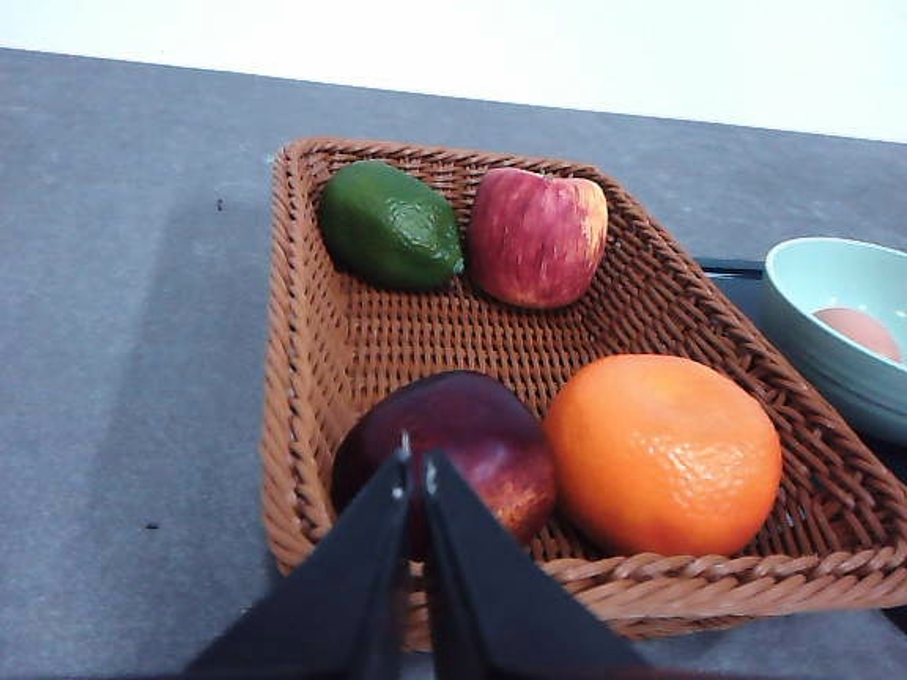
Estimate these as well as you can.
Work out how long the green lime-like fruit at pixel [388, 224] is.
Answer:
about 8.1cm
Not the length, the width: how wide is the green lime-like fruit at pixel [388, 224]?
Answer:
about 5.7cm
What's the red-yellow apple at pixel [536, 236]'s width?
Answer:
about 6.8cm
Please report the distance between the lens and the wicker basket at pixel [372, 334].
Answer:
about 33.9cm
